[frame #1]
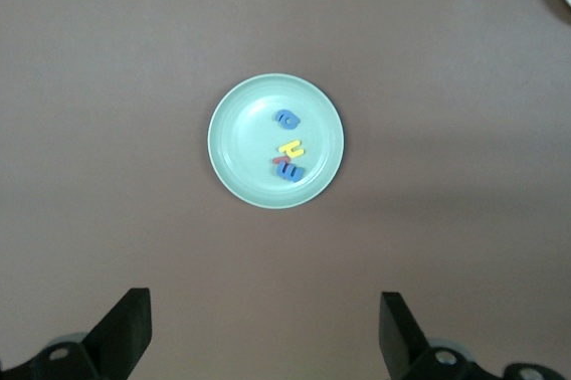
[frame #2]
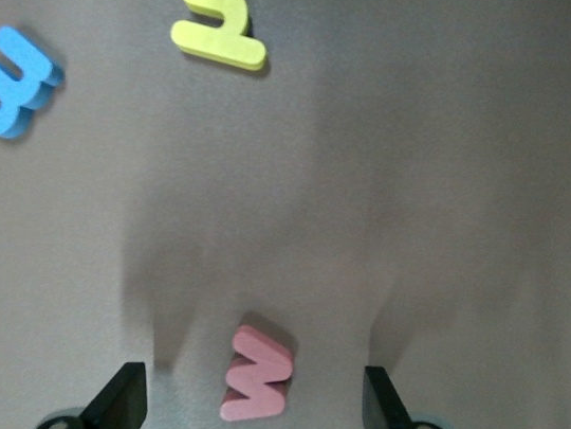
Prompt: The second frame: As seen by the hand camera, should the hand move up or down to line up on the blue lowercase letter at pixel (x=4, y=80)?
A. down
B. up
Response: B. up

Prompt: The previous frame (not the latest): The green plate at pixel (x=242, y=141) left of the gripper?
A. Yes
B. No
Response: A. Yes

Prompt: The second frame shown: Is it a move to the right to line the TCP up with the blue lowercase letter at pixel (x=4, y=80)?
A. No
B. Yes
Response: A. No

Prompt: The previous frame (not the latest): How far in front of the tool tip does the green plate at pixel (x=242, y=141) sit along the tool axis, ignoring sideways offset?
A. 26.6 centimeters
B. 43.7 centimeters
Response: B. 43.7 centimeters

